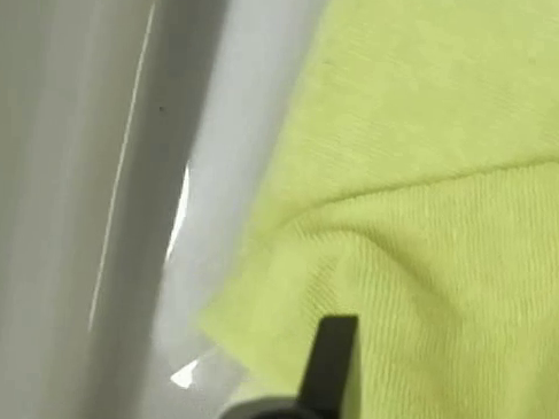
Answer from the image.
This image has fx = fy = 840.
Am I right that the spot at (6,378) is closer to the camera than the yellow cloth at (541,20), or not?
no

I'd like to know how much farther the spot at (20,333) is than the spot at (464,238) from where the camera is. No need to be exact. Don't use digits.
fifty-three millimetres

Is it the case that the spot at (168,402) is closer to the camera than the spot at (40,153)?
no

